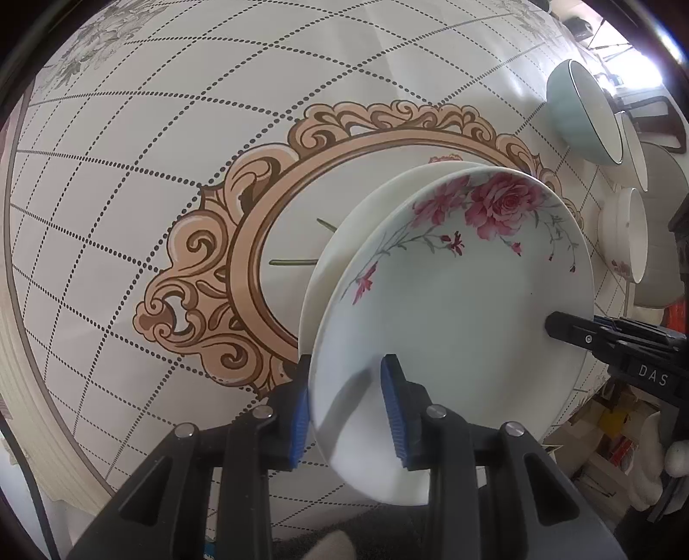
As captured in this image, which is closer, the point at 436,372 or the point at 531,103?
the point at 436,372

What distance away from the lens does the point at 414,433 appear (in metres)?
0.07

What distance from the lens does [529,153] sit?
6.29 inches

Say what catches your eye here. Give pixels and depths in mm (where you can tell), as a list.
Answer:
- tablecloth [172, 172]: 123 mm
- pink flower [504, 204]: 99 mm
- pale blue bowl [581, 116]

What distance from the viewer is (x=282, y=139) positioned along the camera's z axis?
0.13 m

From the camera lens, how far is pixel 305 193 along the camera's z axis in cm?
14.2

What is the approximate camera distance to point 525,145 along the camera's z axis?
158 mm

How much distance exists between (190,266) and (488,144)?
0.22 m

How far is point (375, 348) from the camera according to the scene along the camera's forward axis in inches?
4.44

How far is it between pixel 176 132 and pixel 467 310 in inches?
7.80

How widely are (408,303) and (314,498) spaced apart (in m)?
0.20

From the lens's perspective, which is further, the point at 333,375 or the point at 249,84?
the point at 249,84

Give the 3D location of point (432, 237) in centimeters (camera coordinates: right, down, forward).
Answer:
(3.7, -2.3, 10.5)

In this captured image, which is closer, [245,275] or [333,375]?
[333,375]

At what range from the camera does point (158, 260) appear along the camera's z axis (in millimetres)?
131

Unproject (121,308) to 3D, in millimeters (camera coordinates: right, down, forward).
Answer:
(-148, 11, 129)

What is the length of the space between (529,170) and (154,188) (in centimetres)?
27.4

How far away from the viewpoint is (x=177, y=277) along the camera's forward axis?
0.14m
